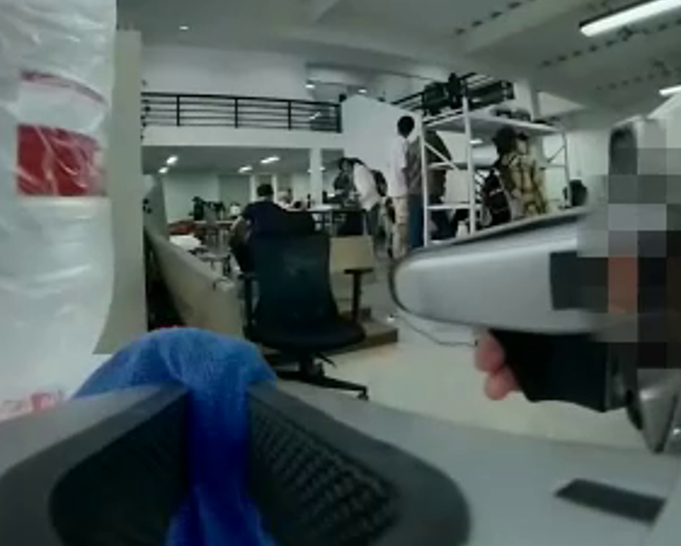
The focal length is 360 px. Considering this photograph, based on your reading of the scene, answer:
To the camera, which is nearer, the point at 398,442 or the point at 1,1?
the point at 398,442

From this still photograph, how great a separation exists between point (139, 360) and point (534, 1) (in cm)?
425.9

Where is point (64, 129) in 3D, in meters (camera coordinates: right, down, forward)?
(-0.207, -0.107, 0.209)

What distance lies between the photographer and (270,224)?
2.192 metres

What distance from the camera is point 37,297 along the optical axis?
8.11 inches

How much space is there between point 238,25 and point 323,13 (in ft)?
2.415

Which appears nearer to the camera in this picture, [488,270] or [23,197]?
[488,270]

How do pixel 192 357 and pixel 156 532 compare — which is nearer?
pixel 156 532

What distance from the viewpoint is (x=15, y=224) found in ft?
0.600

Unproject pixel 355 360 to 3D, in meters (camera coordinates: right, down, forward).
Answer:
(0.111, 0.603, 2.628)

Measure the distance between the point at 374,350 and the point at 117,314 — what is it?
1912 mm

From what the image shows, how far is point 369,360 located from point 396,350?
0.280 meters

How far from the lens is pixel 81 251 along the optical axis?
0.246 metres

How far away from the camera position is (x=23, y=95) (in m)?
0.169

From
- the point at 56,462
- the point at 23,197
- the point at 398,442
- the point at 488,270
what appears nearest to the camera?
the point at 56,462

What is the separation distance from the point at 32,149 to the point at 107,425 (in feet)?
0.769

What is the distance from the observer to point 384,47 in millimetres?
3319

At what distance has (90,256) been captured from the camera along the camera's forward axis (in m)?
0.261

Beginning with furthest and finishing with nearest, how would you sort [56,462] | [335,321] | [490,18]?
1. [490,18]
2. [335,321]
3. [56,462]

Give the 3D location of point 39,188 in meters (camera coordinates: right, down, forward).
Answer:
(-0.212, -0.055, 0.197)

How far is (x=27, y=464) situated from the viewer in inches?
1.86

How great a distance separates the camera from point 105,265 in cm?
29.4
